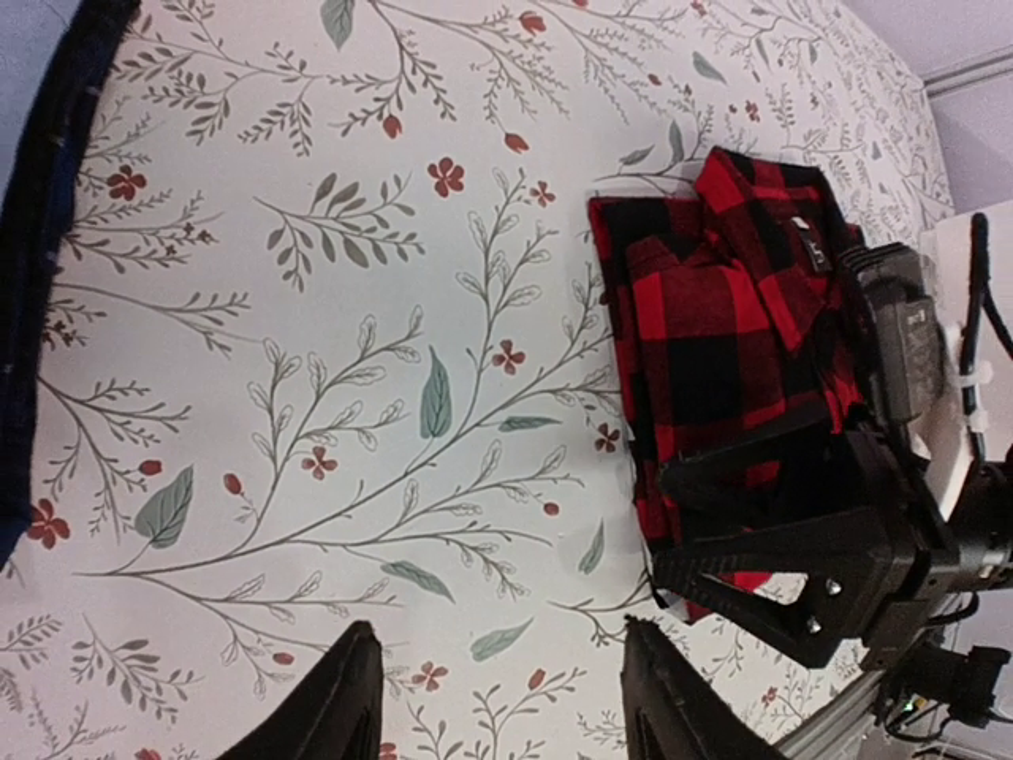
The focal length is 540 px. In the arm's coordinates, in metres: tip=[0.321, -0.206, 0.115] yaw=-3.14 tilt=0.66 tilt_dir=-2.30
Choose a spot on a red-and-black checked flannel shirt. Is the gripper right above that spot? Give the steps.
Red-and-black checked flannel shirt: pixel (722, 307)
Where the gripper would land: (365, 518)
Gap right in the image ≈ 0.146 m
Gap up in the image ≈ 0.084 m
Image right, in the arm's axes = (cos(yaw), sin(yaw)) = (cos(-3.14), sin(-3.14)) = (-1.000, -0.002)
Image up, in the arm's axes = (-sin(yaw), cos(yaw)) = (0.002, -1.000)
Move = gap right × image right + gap up × image up = 0.146 × (-1.000, -0.002) + 0.084 × (0.002, -1.000) = (-0.146, -0.084) m
Goal = tip + move = (0.321, -0.206) + (-0.146, -0.084) = (0.175, -0.290) m
Length of the move = √((-0.146)² + (-0.084)²) = 0.168 m
Lined up (within 0.02 m)? 0.168 ≥ 0.02, so no
